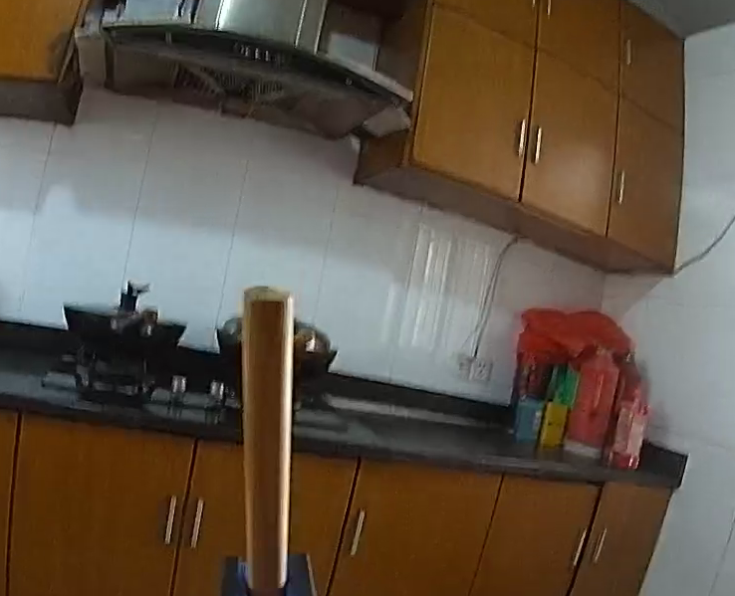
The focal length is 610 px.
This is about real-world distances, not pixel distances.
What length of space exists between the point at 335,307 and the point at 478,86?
0.83m

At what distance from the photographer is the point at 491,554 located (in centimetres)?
152.5

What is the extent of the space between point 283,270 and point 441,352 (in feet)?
2.03

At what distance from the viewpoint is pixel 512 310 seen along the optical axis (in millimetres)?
2218

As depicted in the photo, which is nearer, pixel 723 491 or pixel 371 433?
pixel 371 433

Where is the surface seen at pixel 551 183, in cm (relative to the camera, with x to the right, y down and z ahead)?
(57.2, -37.0, 183.2)

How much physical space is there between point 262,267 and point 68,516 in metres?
0.97

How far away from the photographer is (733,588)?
147.6cm

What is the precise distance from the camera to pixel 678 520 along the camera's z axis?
1.76m

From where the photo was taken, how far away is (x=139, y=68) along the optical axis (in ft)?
4.90

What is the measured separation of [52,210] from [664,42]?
2284 mm

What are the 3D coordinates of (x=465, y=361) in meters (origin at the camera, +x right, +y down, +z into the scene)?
(0.347, 0.215, 2.139)

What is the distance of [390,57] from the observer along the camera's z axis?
1.87m

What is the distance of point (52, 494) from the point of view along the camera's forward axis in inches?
43.51

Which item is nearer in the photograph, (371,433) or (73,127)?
(371,433)

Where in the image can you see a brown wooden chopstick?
(266, 454)

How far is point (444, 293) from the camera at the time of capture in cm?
210.5

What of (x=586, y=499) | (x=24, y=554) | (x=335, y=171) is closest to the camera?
(x=24, y=554)
